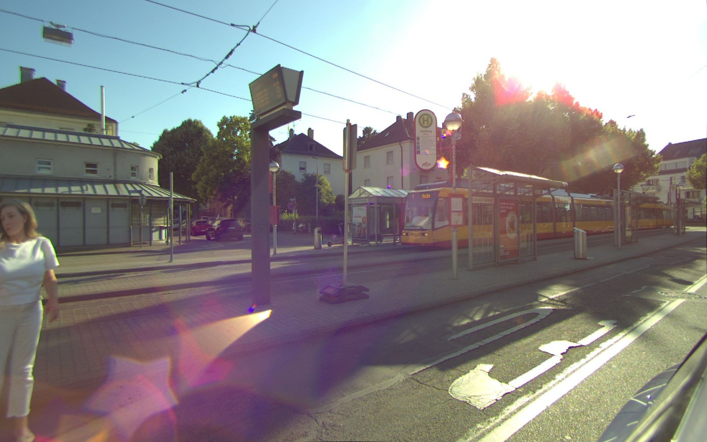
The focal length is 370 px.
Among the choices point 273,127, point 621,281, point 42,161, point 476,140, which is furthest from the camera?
point 476,140

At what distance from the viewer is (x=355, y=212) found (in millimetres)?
20479

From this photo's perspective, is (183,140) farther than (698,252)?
Yes

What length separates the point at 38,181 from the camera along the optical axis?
60.0 feet

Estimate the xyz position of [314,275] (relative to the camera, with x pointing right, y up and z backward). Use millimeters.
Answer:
(-897, -1488, -9621)

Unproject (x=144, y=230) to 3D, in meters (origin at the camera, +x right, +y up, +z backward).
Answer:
(-12.03, -0.76, -21.57)

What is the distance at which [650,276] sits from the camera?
9191 mm

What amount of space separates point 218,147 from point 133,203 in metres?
23.7

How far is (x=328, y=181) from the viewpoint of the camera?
5741 cm

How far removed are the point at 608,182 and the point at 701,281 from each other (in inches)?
1631

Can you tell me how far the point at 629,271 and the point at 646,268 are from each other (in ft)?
3.49

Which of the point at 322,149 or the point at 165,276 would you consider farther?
the point at 322,149

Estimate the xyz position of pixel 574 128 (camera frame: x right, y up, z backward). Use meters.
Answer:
(21.56, 8.11, -34.97)

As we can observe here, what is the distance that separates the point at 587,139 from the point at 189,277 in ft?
125

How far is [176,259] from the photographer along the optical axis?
1385cm

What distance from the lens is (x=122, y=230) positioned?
19575 mm

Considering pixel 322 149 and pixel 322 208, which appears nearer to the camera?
pixel 322 208

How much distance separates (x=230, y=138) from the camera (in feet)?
143

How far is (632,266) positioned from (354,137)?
10.1m

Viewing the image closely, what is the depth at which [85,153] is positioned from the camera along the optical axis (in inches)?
792

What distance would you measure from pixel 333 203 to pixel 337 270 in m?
40.2

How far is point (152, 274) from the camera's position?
10063 mm

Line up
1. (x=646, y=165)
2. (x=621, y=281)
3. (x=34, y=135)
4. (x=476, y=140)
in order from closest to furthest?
(x=621, y=281) → (x=34, y=135) → (x=476, y=140) → (x=646, y=165)
